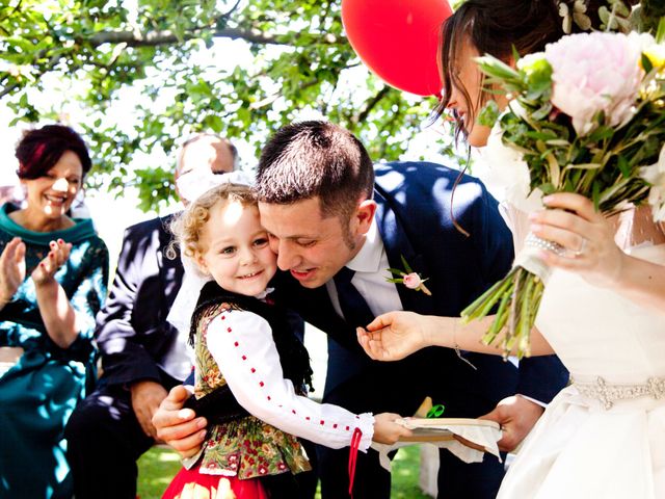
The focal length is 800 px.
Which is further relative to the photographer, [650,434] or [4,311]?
[4,311]

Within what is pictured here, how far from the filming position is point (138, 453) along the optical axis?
393 cm

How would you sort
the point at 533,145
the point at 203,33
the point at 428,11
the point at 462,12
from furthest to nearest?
1. the point at 203,33
2. the point at 428,11
3. the point at 462,12
4. the point at 533,145

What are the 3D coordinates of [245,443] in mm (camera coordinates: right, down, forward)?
(-307, 685, 2822)

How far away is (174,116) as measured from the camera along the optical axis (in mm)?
6266

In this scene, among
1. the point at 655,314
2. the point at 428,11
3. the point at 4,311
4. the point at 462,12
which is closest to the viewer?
the point at 655,314

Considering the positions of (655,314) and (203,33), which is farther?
(203,33)

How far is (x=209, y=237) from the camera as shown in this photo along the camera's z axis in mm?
2893

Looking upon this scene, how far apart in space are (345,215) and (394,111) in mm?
4564

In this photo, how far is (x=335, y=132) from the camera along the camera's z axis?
308 centimetres

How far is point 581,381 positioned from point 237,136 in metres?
4.56

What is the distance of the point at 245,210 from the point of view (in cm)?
290

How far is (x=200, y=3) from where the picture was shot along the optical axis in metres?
5.39

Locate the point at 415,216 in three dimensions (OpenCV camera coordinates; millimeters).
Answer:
(336, -133, 3252)

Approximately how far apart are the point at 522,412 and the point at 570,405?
25.9 inches

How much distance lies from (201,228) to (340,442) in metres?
0.92

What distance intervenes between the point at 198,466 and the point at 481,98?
62.9 inches

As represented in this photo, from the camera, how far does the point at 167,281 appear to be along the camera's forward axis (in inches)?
165

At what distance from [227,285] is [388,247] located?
0.71 m

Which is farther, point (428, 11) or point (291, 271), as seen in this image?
point (428, 11)

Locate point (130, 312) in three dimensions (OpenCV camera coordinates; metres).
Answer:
(-1.06, 0.33, 4.20)

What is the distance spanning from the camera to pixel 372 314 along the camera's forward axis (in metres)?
3.22

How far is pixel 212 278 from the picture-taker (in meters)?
3.02
